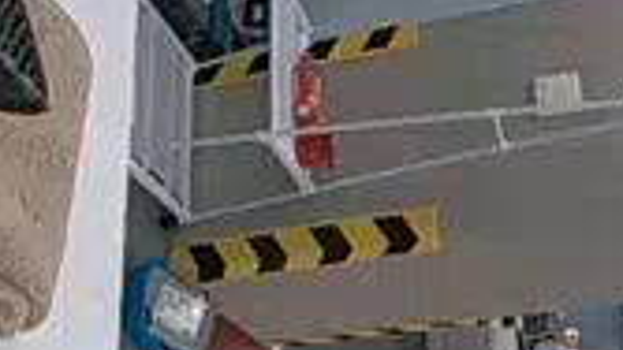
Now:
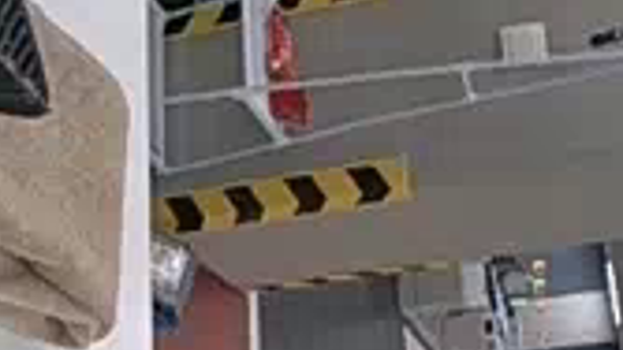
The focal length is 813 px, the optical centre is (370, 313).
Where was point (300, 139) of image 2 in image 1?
[326, 187]
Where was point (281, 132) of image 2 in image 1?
[307, 178]
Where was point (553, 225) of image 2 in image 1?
[588, 281]
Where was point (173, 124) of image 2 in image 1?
[198, 167]
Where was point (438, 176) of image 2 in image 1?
[468, 227]
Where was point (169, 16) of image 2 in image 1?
[199, 66]
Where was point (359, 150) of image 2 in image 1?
[387, 199]
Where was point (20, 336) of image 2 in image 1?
out of view
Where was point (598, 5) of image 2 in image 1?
out of view
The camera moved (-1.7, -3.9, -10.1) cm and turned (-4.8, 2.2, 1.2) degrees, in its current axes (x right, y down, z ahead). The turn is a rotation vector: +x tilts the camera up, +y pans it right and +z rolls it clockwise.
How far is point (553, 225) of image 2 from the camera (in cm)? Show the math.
Match in image 1: (588, 281)
Lens distortion: small
Corrected for the turn = (588, 281) rotated by (4.8, -2.2, -1.2) degrees = (555, 209)
Shift in y = 209 - 225 = -16 px
Pixels from centre = 209 - 313 = -104 px
Depth = (focal length * move down - pixels from centre * move ahead) / shift = (813 * (-3.9) - (-104) * (-10.1)) / (-16) = (-3170.7 - 1050.4) / (-16) = -4221.1 / (-16) = 263.8 cm
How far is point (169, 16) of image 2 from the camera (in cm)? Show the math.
Match in image 1: (199, 66)
Lens distortion: small
Corrected for the turn = (199, 66) rotated by (4.8, -2.2, -1.2) degrees = (154, -9)
Shift in y = -9 - 16 = -25 px
Pixels from centre = -9 - 313 = -322 px
Depth = (focal length * move down - pixels from centre * move ahead) / shift = (813 * (-3.9) - (-322) * (-10.1)) / (-25) = (-3170.7 - 3252.2) / (-25) = -6422.9 / (-25) = 256.9 cm
